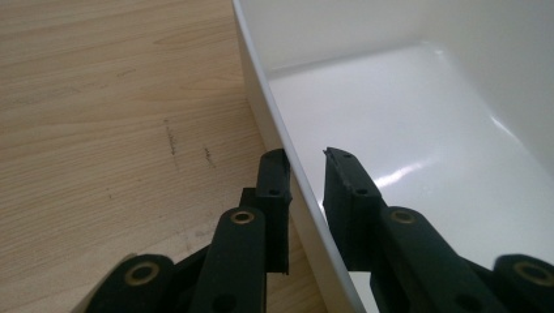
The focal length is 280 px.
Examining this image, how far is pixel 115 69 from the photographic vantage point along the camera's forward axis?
218 mm

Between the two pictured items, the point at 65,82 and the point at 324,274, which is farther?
the point at 65,82

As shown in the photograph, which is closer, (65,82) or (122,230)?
(122,230)

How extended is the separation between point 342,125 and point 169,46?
0.511 feet

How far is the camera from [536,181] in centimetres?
19.1

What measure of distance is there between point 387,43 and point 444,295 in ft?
0.791

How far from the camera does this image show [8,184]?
17.0 cm

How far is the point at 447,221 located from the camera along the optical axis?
7.02 inches

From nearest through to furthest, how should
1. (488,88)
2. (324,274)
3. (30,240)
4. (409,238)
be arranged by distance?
(409,238) → (324,274) → (30,240) → (488,88)

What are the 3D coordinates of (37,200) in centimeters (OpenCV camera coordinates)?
(-14.3, 2.6, 16.7)

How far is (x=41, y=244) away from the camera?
0.156 metres

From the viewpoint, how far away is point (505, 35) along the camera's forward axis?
198mm

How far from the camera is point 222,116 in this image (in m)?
0.204

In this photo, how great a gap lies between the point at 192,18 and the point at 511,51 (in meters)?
0.250

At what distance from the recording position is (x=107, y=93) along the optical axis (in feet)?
0.679

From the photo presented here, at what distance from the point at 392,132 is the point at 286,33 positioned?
10.6 cm

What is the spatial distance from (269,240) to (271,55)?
170mm

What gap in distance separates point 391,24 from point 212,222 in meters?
0.207

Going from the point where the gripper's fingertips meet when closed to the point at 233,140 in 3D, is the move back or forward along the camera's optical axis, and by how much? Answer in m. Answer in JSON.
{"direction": "forward", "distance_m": 0.082}

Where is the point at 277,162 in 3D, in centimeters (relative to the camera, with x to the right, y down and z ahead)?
(0.0, 0.2, 9.2)

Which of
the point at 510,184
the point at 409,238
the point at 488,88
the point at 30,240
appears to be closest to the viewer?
the point at 409,238

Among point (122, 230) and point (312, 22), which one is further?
point (312, 22)

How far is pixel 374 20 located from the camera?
0.728 ft

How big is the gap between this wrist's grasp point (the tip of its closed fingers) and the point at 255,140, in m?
0.089

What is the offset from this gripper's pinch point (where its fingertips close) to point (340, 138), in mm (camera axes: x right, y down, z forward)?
(35, -20, 88)

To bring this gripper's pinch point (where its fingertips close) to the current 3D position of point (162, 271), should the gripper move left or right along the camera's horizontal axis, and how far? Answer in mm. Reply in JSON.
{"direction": "left", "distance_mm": 33}

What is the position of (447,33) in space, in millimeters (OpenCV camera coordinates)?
(140, -102, 232)
